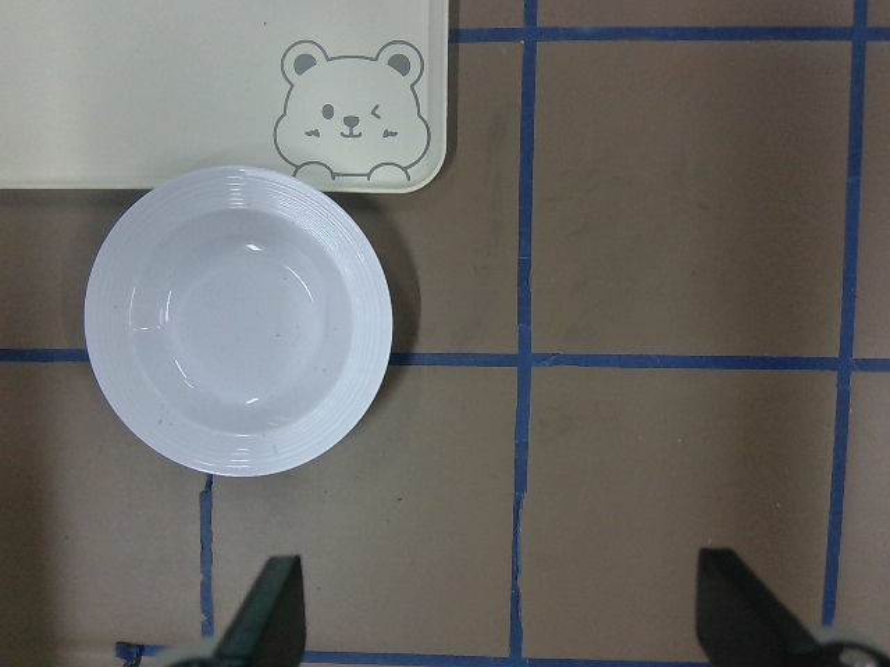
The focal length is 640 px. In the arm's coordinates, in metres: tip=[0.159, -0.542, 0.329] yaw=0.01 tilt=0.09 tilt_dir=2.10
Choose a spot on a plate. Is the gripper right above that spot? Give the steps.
Plate: pixel (238, 339)
Going straight down, the gripper lands at: (486, 404)
Error right in the image ≈ -0.187 m
Error up in the image ≈ 0.053 m
Image right, in the arm's axes = (cos(yaw), sin(yaw)) = (cos(0.01), sin(0.01)) = (1.000, 0.010)
Image up, in the arm's axes = (-sin(yaw), cos(yaw)) = (-0.010, 1.000)
Move = error right * image right + error up * image up = -0.187 * (1.000, 0.010) + 0.053 * (-0.010, 1.000) = (-0.188, 0.051) m
New position = tip + move = (0.159, -0.542) + (-0.188, 0.051) = (-0.029, -0.491) m
Distance to move = sqrt((-0.188)^2 + 0.051^2) = 0.195 m
Lined up (within 0.02 m)? 0.195 >= 0.02, so no
